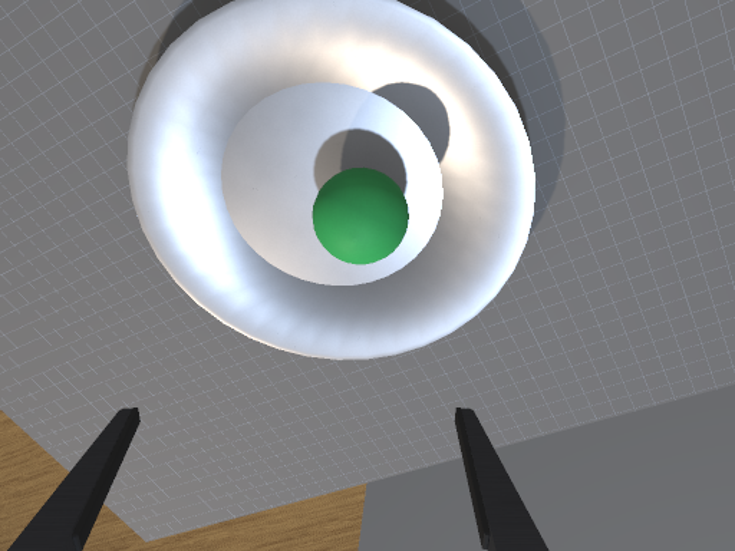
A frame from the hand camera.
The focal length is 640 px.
Judging by depth only, is the spot at [392, 12] nearer to the viewer than the spot at [6, 343]?
Yep.
Say whether the plate @ [309, 119] is located less than 200 millimetres from the camera that shot this.
Nope.
depth of the spot at [154, 102]
Around 274 millimetres.
Estimate how far from the lens the spot at [577, 306] is.
Around 327 millimetres.
Which would the camera see as farther away: the ball @ [361, 215] or the spot at [27, 488]?
The spot at [27, 488].
Guess how far the spot at [290, 185] is from the lens.
Around 302 millimetres.
what is distance of the spot at [635, 161] to the camera
Around 282 millimetres.
